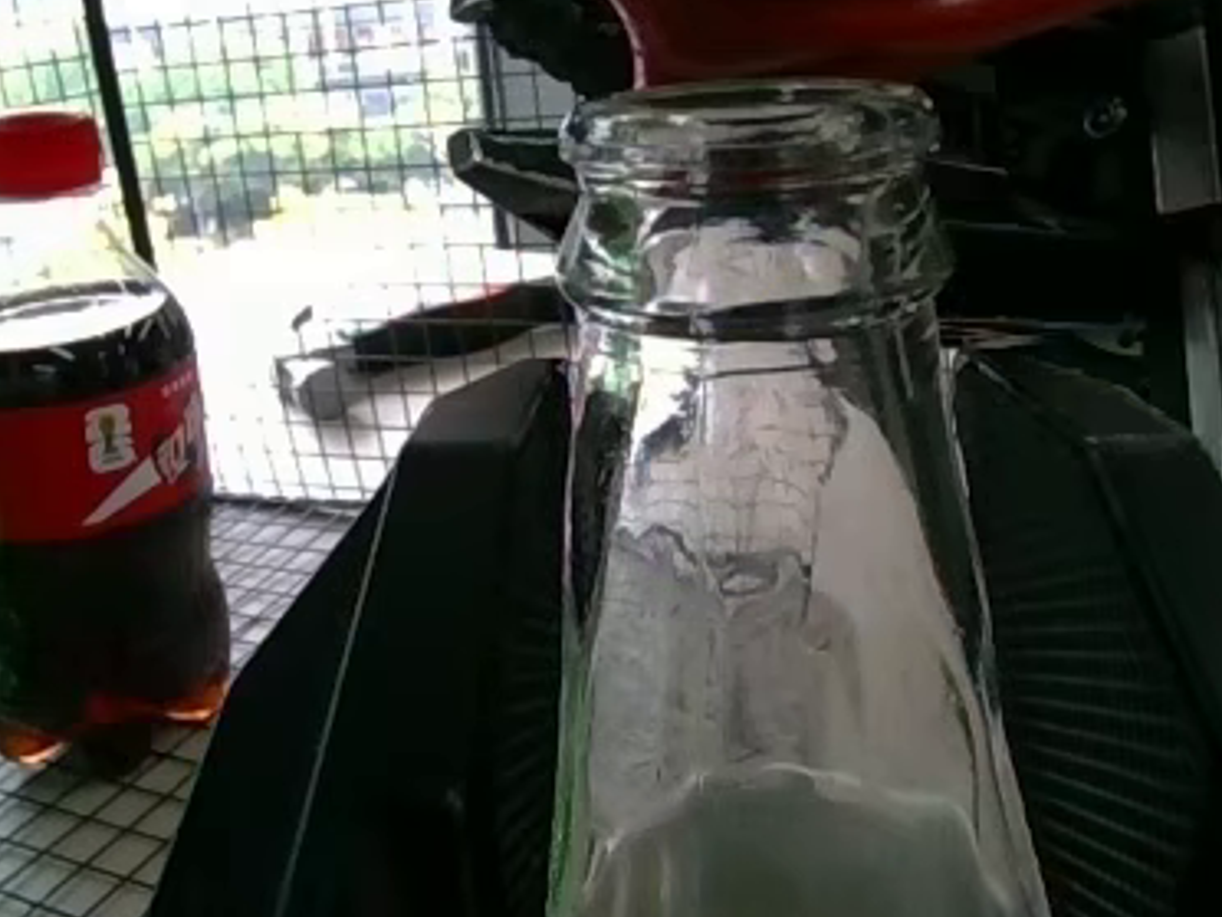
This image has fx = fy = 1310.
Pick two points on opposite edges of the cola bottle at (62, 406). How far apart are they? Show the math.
Actual size ~ 16.0 cm
Endpoints: (21, 114), (113, 761)
Size in the image = sqrt((113 - 21)**2 + (761 - 114)**2) = 654 px
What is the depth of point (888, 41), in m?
0.081
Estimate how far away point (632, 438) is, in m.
0.092
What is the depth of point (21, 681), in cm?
31.2
